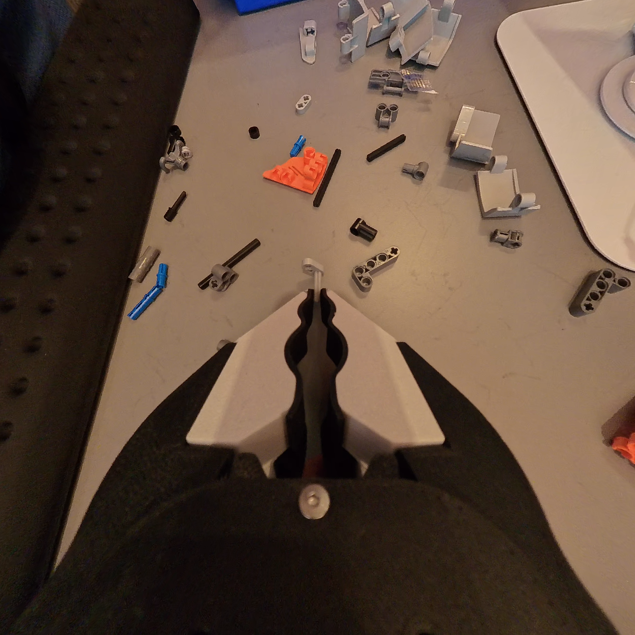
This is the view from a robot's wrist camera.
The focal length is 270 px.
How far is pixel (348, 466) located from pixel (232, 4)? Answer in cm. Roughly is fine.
About 38 cm.
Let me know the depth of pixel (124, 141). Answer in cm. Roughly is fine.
About 18 cm.
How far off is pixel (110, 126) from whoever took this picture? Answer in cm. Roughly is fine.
About 18 cm.
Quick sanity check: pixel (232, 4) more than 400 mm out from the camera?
No.
